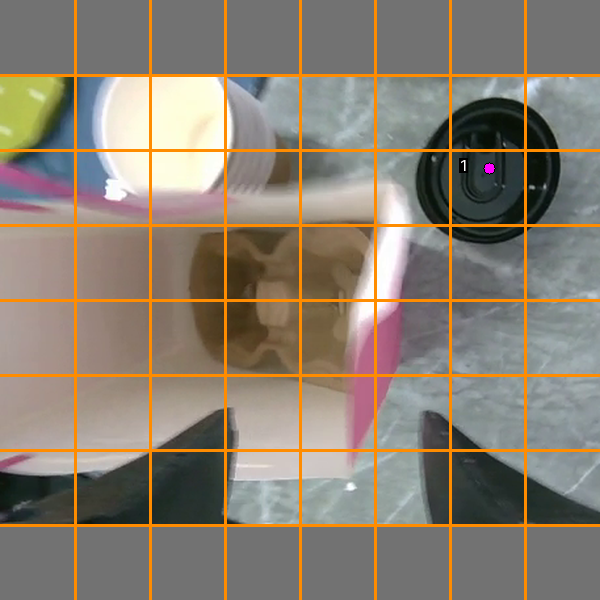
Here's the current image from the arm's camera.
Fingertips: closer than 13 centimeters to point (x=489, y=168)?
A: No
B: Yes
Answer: A
